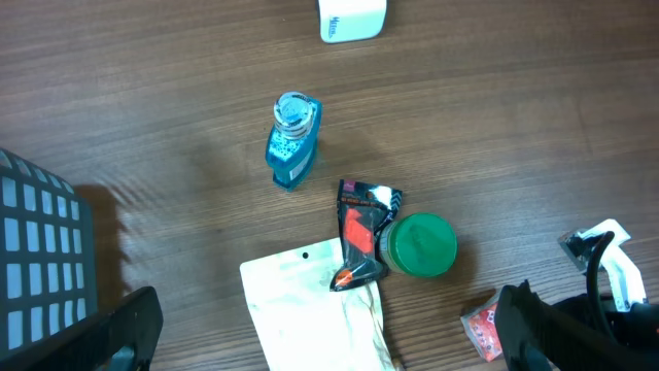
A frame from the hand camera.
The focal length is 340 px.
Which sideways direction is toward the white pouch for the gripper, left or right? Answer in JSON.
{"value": "left"}
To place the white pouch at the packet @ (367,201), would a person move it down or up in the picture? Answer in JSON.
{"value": "up"}
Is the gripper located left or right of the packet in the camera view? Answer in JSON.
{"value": "left"}
